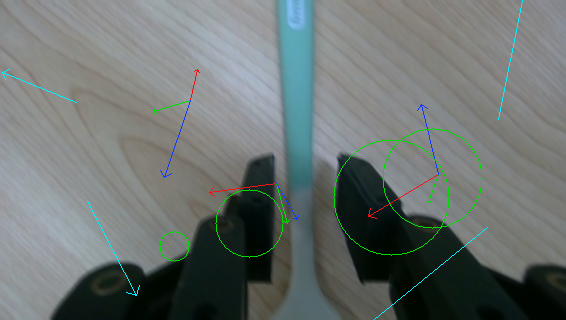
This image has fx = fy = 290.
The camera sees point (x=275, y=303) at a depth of 12.1 centimeters.
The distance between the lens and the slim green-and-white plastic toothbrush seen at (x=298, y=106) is 11.9 centimeters.
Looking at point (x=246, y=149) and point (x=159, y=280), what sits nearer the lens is point (x=159, y=280).
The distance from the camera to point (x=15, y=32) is 12.1 centimeters.
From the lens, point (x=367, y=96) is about 12.5 centimeters away.
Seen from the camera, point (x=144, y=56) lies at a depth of 12.2 centimeters.
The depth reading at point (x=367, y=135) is 12.4 centimeters.
